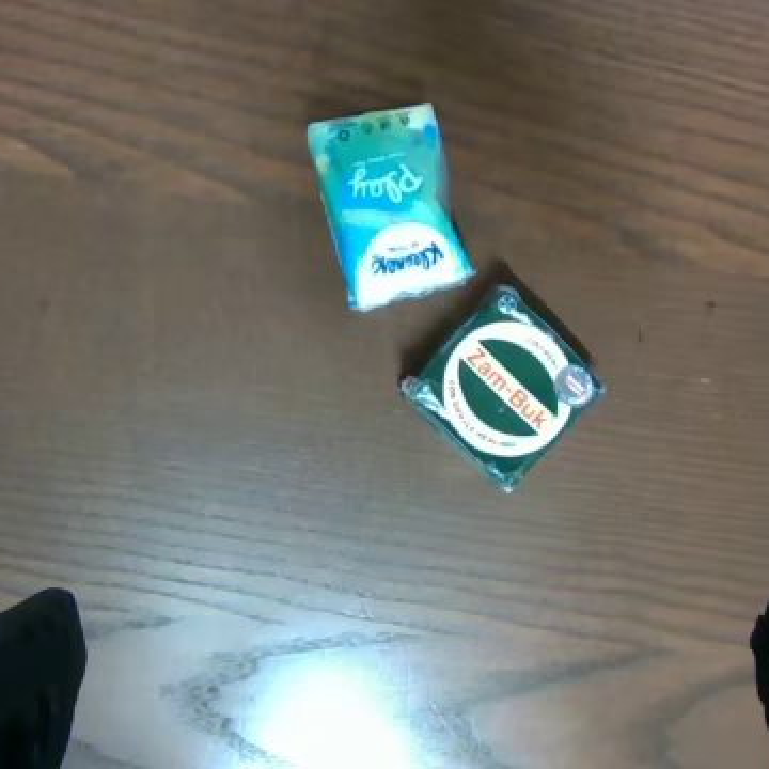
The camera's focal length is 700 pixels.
State the gripper-frame displacement from the fingertips to the mint-green packet @ (379, 148). Measure in inches.
=> 0.6 left, 1.4 up and 8.5 forward
Which way, and how far, should the hand shift sideways to be centered on the green Zam-Buk tin @ (507, 385)? Measure in inches.
=> 1.5 right
How far off is the green Zam-Buk tin @ (507, 385) from whoever took this picture? Measure in inches.
=> 11.4
